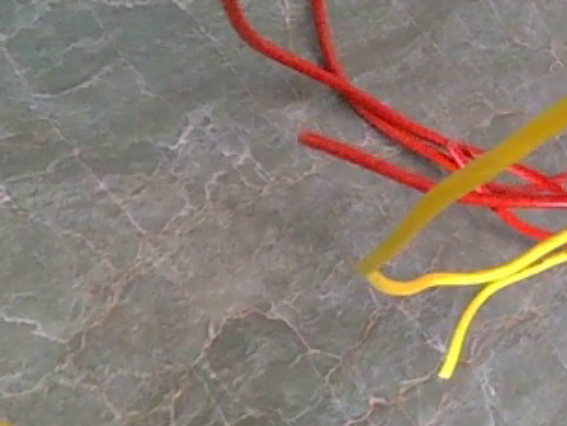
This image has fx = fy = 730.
* **point <326, 367> z-depth:** 17 centimetres
* **point <413, 203> distance to camera:** 20 centimetres
* **distance from point <114, 116> to point <558, 43>:** 16 centimetres
* **point <558, 43> vs point <77, 356> nearer camera:** Point <77, 356>
* **point <114, 116> z distance from camera:** 16 centimetres
* **point <359, 330> depth:** 18 centimetres
